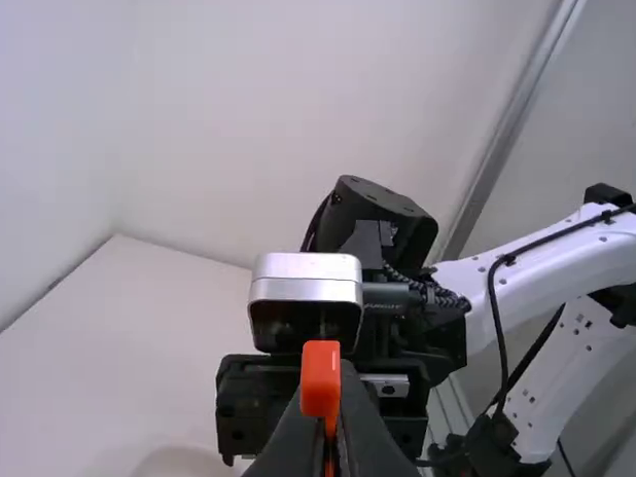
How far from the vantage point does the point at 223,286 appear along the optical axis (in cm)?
91.0

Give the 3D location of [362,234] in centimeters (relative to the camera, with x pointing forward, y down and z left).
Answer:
(22.4, -0.2, -2.5)

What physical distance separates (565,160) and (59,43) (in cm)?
98.7

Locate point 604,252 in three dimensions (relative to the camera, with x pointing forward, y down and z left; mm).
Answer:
(315, 11, -231)

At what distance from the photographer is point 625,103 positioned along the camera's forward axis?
32.40 inches

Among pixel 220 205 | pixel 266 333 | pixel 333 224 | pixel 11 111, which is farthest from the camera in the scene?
pixel 220 205

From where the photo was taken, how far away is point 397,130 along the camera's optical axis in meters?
0.87

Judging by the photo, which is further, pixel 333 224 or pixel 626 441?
pixel 626 441

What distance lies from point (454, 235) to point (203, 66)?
2.180 feet

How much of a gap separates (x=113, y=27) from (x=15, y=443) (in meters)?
0.69

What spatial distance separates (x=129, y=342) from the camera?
67.7cm

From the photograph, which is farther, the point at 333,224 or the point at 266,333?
the point at 333,224

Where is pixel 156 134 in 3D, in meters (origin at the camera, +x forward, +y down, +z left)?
(0.883, -0.228, 0.351)

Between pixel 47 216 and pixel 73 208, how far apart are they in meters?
0.08

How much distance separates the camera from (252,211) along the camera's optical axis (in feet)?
3.13

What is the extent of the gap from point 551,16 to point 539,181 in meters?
0.33

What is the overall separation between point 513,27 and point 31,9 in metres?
0.82

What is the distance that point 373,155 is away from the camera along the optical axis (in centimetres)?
89.8

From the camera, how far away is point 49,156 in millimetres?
660

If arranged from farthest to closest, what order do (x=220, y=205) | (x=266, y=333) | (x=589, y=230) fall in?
(x=220, y=205)
(x=589, y=230)
(x=266, y=333)

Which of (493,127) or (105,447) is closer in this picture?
(105,447)

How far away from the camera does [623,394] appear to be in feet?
4.07

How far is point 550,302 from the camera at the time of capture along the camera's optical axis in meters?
0.32
